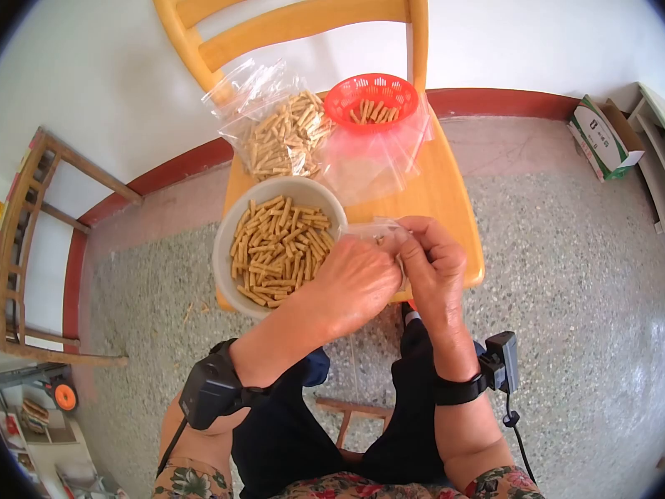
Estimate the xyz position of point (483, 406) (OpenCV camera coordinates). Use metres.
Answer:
(0.161, 0.171, 0.202)

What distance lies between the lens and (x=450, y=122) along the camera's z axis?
2.769 feet

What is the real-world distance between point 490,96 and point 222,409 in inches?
45.90

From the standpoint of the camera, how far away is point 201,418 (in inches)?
5.77

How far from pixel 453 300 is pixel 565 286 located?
786 millimetres

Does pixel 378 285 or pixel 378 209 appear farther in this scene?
pixel 378 209

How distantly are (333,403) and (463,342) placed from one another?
0.57 meters

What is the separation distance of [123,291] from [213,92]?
1112 millimetres

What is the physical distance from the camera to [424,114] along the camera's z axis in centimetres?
39.2

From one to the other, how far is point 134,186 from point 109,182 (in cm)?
16.0

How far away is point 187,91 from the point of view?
71.8 cm

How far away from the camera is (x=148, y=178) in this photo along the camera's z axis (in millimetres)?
973

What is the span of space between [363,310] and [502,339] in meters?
0.16

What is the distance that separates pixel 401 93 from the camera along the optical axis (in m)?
0.40

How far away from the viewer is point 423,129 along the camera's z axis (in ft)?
1.26

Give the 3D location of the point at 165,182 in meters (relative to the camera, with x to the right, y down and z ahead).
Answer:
(-0.828, -0.327, 1.043)

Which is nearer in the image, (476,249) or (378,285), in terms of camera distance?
(378,285)

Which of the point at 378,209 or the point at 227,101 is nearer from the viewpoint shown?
the point at 378,209

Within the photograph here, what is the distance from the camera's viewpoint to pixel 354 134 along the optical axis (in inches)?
16.48

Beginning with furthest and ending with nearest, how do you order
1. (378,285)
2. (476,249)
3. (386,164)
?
(386,164), (476,249), (378,285)

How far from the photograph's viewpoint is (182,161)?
947mm

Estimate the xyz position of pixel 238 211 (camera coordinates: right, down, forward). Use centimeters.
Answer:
(-13.9, -5.6, 35.8)

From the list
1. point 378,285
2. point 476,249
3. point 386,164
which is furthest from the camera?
point 386,164
